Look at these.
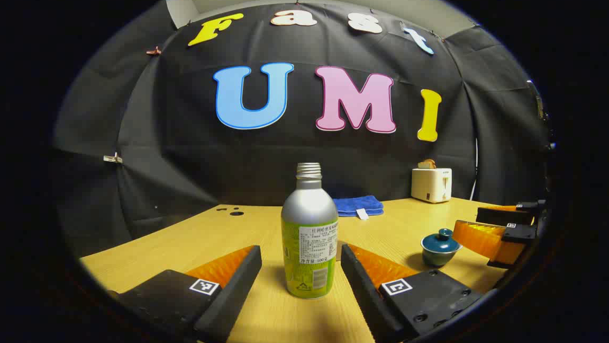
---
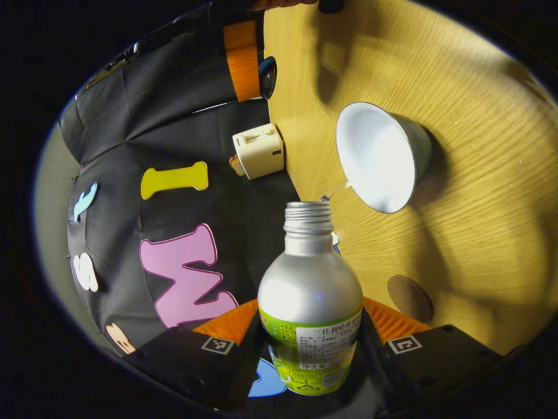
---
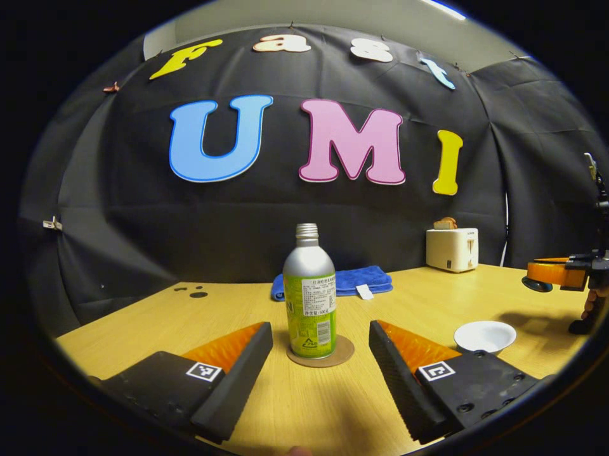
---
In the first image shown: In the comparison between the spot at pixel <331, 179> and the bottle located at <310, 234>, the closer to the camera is the bottle located at <310, 234>.
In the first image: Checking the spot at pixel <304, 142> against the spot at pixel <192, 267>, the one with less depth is the spot at pixel <192, 267>.
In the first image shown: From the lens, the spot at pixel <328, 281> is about 16.9 centimeters away.
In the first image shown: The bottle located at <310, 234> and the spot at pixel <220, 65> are 79.0 centimeters apart.
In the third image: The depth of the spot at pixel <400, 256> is 68.7 centimeters.
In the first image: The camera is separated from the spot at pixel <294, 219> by 16.2 centimeters.
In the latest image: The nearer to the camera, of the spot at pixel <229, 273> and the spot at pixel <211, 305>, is the spot at pixel <211, 305>.
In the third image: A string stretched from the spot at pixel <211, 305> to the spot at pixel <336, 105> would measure 75.9 centimeters.
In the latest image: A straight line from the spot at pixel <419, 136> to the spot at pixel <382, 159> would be 21.4 centimeters long.
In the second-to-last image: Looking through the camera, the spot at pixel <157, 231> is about 56.9 centimeters away.
